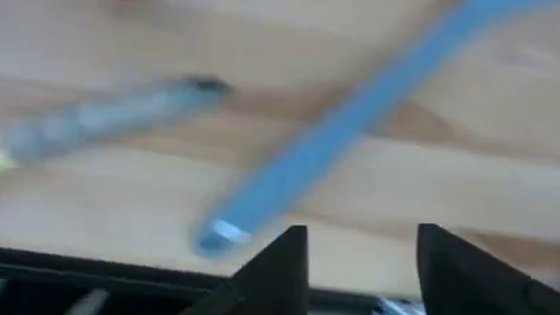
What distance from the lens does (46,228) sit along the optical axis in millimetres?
248

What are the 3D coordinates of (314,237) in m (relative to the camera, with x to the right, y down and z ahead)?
(0.019, 0.043, 0.242)

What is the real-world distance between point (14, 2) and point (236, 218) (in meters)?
0.132

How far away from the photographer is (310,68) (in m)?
0.200

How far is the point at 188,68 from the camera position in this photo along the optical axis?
204 millimetres

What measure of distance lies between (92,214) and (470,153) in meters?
0.194

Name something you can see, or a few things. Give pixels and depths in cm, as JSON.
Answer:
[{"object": "blue spoon", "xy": [443, 49], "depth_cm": 18.8}]

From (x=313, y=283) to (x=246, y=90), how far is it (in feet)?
0.387

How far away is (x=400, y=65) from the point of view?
0.194 metres

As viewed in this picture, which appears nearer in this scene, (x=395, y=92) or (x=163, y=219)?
(x=395, y=92)

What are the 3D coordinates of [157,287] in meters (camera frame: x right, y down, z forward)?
(-0.067, 0.072, 0.256)

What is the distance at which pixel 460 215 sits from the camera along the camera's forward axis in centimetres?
23.1

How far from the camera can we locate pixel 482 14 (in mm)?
178

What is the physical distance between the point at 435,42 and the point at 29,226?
222 millimetres

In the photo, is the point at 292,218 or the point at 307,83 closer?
the point at 307,83

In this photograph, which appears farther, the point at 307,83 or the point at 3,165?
the point at 3,165

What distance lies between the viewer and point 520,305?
0.208ft

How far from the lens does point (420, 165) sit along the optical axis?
219mm
